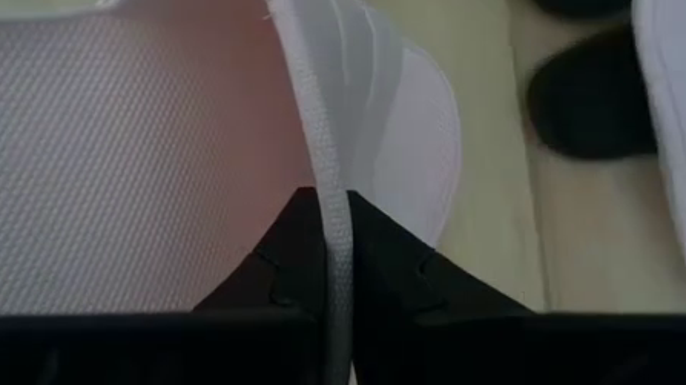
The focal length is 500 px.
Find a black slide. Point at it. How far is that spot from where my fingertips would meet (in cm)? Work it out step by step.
Where the fingertips would meet: at (328, 216), depth ≈ 11.0 cm
Black slide: at (588, 97), depth ≈ 31.4 cm
Forward = object depth − fingertip depth = 31.4 − 11.0 = 20.4 cm
Right of the fingertips ≈ 18.5 cm
Down from the fingertips ≈ -4.0 cm
Total distance = √(forward² + right² + down²) = √(20.4² + 18.5² + (-4.0)²) = 27.8 cm
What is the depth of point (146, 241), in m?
0.151
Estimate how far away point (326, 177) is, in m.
0.089
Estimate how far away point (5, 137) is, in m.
0.142
